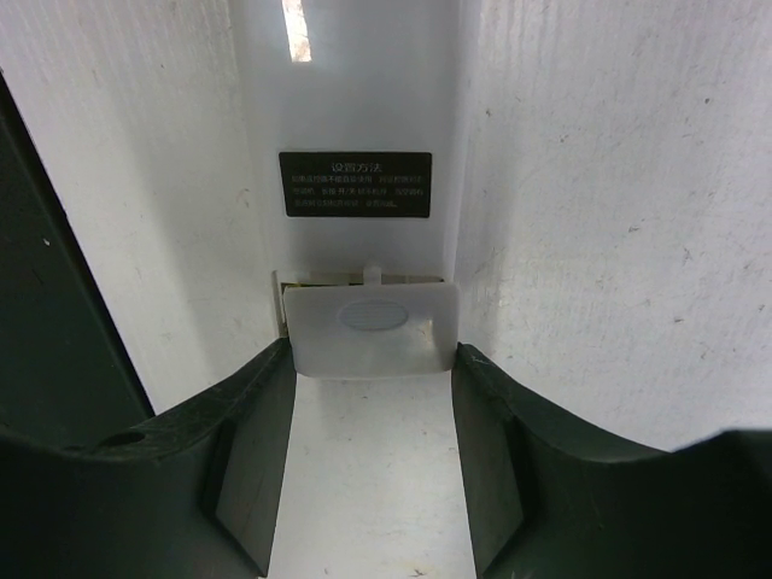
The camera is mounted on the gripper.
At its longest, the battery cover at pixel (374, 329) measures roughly 47 mm.
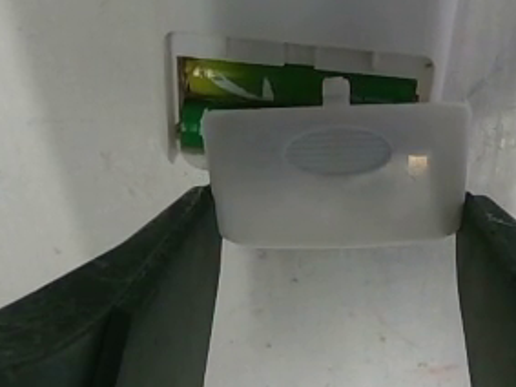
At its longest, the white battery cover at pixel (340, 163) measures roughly 47 mm.
